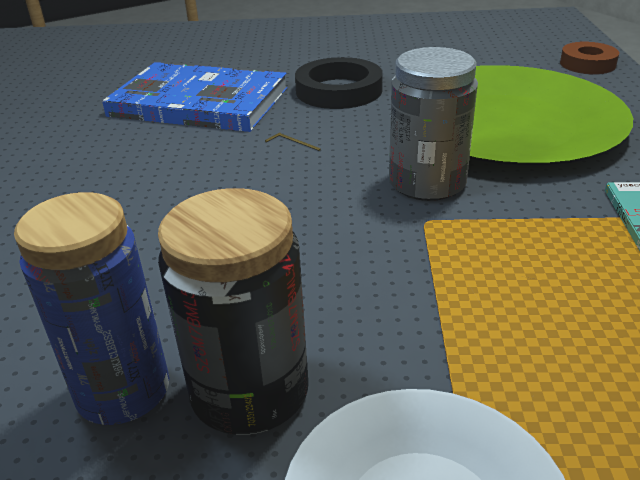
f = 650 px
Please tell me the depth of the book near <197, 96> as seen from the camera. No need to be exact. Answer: Approximately 0.78 m
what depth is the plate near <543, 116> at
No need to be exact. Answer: Approximately 0.74 m
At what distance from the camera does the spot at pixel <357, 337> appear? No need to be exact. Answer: Approximately 0.46 m
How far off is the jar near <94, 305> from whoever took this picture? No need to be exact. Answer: Approximately 0.35 m
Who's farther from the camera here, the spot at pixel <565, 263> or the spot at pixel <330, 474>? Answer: The spot at pixel <565, 263>
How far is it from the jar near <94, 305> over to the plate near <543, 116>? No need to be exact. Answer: Approximately 0.57 m
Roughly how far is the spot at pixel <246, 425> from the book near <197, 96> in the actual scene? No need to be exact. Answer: Approximately 0.49 m
